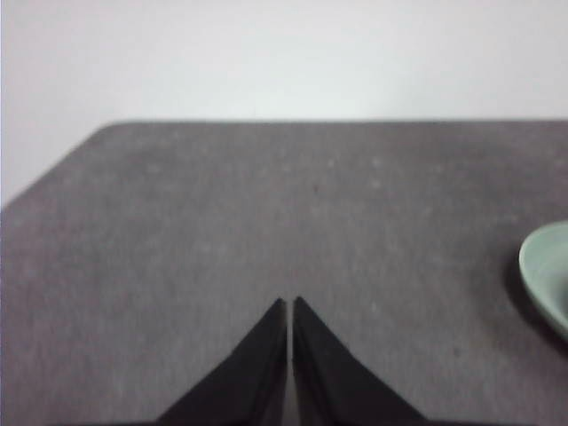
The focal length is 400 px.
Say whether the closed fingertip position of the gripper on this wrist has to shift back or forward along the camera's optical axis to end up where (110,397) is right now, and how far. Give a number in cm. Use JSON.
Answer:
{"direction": "forward", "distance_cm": 11.7}

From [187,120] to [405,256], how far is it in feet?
1.590

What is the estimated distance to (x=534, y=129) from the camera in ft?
2.271

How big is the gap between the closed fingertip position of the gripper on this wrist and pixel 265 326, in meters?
0.023

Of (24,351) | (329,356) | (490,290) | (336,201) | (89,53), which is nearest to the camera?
(329,356)

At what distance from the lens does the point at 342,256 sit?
0.364 meters

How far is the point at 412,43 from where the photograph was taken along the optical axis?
0.658 m

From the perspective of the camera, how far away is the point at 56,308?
11.92 inches

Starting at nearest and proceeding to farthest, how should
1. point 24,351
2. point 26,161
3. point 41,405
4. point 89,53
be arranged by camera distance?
point 41,405, point 24,351, point 89,53, point 26,161

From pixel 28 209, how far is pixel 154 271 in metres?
0.193

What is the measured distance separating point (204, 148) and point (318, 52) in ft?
0.813

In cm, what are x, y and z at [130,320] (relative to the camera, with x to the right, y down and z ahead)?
(-11.6, 7.8, 29.3)

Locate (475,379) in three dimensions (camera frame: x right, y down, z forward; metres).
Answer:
(0.116, 0.104, 0.254)

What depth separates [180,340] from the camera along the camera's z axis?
10.94 inches

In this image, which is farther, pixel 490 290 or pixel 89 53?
pixel 89 53

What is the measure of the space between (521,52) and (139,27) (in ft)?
2.034

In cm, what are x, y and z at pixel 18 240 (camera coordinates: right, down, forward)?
(-25.5, 2.6, 37.8)

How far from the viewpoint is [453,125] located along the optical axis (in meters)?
0.701

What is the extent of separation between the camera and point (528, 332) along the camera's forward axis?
289 mm

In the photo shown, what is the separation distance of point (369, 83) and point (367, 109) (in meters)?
0.044

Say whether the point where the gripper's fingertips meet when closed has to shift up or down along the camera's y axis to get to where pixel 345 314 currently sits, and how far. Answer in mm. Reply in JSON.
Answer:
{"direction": "down", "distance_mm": 46}

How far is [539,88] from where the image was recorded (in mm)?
705

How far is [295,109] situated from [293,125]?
31 mm

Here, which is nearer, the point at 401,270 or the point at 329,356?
the point at 329,356

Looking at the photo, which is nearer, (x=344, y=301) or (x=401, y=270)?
(x=344, y=301)

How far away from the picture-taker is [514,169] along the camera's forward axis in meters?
0.543

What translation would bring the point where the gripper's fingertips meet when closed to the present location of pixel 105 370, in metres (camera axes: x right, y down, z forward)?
(-0.118, 0.070, 0.133)
